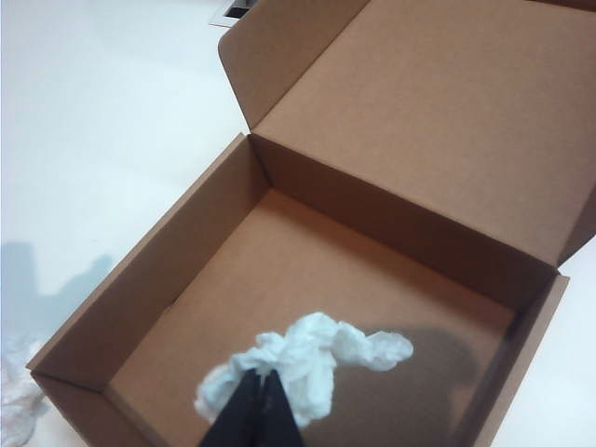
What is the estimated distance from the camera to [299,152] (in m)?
0.260

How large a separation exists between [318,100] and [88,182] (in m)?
0.223

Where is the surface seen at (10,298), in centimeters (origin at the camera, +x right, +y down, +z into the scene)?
(-22.5, 5.9, 32.6)

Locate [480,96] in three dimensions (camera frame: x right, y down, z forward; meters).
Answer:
(0.105, -0.075, 0.254)

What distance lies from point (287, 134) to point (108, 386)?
0.197 m

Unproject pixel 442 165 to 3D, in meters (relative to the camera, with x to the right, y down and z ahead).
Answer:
(0.077, -0.031, 0.234)

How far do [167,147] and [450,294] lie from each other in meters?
0.263

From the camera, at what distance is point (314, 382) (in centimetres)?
12.0

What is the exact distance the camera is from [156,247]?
258mm

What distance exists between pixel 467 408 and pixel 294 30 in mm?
245

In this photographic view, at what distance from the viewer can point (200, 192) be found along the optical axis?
0.880 ft

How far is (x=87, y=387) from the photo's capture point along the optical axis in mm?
258

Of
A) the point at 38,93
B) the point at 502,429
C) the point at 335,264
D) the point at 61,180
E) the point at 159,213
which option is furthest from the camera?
the point at 38,93

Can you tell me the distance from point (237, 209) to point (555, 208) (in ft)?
0.648

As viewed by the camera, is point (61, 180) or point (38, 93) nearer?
point (61, 180)

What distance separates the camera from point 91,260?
32.8 centimetres

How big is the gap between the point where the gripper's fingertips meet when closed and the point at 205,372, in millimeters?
185

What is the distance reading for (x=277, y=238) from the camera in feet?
0.993

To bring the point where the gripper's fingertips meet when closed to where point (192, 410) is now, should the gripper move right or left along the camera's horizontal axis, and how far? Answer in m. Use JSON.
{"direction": "left", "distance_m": 0.057}

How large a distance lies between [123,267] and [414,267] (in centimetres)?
17.6

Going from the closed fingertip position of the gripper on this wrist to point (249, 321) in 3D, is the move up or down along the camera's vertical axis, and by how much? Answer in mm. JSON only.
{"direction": "down", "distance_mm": 27}

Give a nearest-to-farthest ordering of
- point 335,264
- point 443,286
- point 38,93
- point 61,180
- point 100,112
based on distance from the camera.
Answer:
point 443,286 → point 335,264 → point 61,180 → point 100,112 → point 38,93

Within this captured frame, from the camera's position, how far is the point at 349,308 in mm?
264

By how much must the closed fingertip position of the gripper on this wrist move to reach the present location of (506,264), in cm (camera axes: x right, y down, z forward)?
(11.1, -1.6, 11.8)

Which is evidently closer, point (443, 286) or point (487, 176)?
point (487, 176)

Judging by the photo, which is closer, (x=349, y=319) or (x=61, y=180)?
(x=349, y=319)

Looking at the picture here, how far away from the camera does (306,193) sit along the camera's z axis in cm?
29.6
